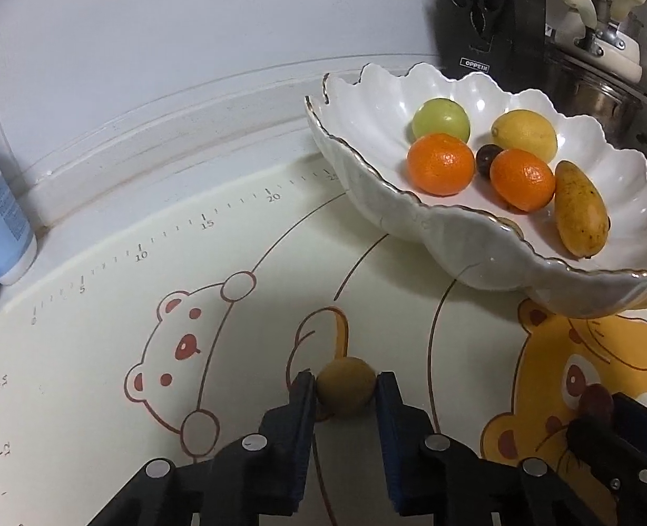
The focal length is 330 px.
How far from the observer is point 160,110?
10.11 inches

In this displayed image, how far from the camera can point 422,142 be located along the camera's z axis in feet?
0.636

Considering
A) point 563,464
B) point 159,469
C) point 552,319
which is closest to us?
point 159,469

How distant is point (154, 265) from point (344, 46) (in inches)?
12.41

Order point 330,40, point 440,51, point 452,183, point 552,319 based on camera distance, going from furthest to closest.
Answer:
point 440,51 → point 330,40 → point 452,183 → point 552,319

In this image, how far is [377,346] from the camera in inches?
5.53

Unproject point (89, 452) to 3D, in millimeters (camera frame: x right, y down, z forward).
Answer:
(-112, 83, 102)

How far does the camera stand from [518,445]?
0.101 m

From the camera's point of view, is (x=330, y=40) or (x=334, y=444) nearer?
(x=334, y=444)

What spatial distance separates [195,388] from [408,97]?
276mm

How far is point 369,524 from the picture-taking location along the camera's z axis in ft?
0.286

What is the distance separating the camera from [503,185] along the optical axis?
0.184 m

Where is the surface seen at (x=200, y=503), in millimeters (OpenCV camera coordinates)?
(-33, 60, 62)

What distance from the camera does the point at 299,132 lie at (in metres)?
0.307

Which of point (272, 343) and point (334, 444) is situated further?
point (272, 343)

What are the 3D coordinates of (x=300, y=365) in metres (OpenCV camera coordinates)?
(-0.010, 0.044, 0.135)

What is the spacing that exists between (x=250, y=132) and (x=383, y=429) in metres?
0.306

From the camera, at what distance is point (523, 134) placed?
0.689 feet

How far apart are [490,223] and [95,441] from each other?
18.4cm

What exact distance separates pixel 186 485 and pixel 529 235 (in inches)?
8.70

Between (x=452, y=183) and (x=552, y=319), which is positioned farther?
(x=452, y=183)

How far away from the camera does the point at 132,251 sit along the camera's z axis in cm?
19.4

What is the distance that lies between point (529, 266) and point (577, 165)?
239mm
